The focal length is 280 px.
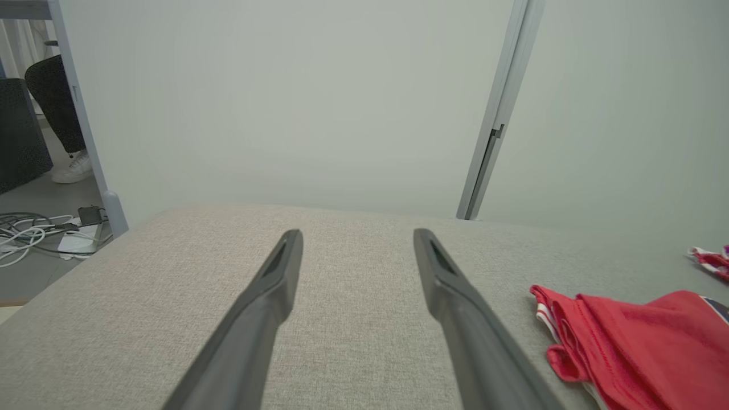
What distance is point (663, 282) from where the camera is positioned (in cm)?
35.4

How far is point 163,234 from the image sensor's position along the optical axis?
0.38 metres

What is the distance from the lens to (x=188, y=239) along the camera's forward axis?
371 mm

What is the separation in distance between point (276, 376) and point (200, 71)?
23.48 inches

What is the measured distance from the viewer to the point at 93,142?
1.979ft

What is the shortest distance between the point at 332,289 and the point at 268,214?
20.8cm

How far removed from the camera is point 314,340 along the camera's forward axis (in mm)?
236

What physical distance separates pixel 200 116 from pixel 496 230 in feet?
2.09

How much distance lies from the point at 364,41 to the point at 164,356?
59.4 centimetres

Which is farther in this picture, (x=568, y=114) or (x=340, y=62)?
(x=568, y=114)

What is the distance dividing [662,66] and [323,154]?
0.82 meters

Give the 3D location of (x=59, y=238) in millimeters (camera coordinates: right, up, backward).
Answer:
(-1166, -153, -1022)

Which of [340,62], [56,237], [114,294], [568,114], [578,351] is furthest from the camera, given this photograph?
[56,237]

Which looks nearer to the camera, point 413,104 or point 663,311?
point 663,311

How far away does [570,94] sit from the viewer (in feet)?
2.10

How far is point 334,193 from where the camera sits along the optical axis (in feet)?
2.35

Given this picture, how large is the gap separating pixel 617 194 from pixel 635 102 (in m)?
0.24

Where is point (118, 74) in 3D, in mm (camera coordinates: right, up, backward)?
(-493, 251, -544)

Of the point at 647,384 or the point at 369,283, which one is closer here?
the point at 647,384

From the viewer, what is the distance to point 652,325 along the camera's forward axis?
0.719 ft

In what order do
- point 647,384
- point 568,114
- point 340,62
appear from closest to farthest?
point 647,384, point 340,62, point 568,114

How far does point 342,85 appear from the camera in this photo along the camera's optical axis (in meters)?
0.60

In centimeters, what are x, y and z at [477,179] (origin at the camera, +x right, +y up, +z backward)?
(30.3, 5.1, -73.8)
